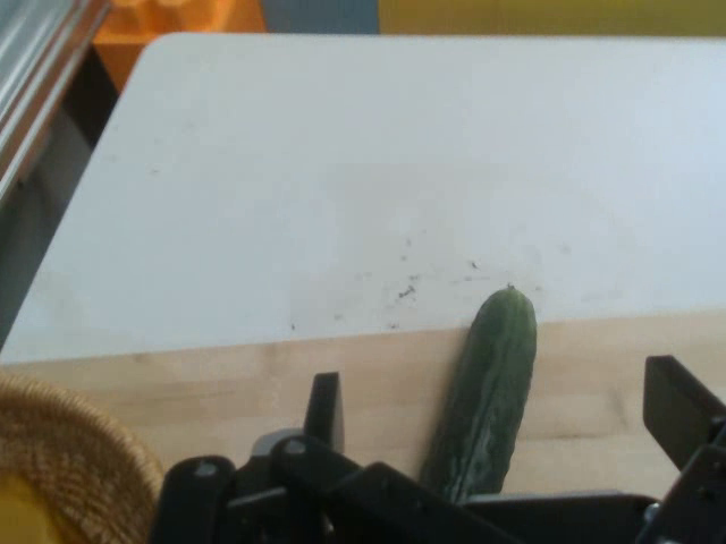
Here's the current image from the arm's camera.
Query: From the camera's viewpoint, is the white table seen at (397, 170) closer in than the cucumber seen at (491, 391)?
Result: no
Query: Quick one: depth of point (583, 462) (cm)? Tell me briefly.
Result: Approximately 35.8 centimeters.
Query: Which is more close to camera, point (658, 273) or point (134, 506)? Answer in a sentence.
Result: Point (134, 506) is nearer.
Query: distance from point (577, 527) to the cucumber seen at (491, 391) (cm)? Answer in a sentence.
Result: My estimate is 24.6 centimeters.
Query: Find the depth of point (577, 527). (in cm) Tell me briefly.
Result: Roughly 10.6 centimeters from the viewpoint.
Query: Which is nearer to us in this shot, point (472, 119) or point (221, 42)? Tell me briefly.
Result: Point (472, 119).
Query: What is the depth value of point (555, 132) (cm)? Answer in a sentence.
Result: It's about 50.9 centimeters away.
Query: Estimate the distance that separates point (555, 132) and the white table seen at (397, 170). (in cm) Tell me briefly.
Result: roughly 12.0 centimeters
